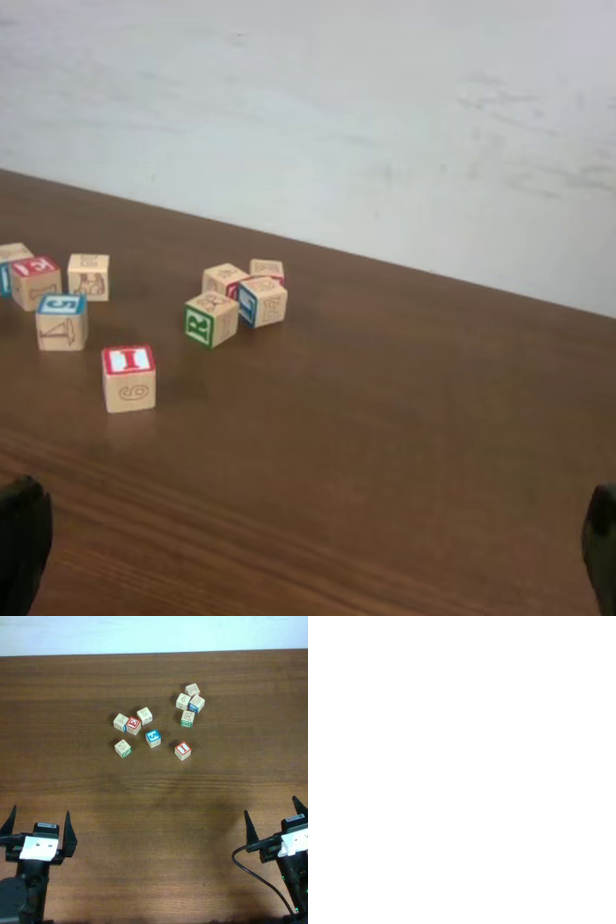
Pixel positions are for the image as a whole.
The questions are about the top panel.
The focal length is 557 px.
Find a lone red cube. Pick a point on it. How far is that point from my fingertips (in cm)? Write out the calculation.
Where the fingertips would meet: at (314, 510), depth: about 9.5 cm
Lone red cube: at (128, 377), depth: about 34.2 cm
Forward = object depth - fingertip depth = 34.2 - 9.5 = 24.7 cm
Right of the fingertips: about -11.4 cm
Down from the fingertips: about 0.9 cm
Total distance = sqrt(forward^2 + right^2 + down^2) = sqrt(24.7^2 + (-11.4)^2 + 0.9^2) = 27.2 cm
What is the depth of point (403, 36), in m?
0.52
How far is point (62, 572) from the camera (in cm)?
25.5
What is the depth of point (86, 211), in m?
0.62
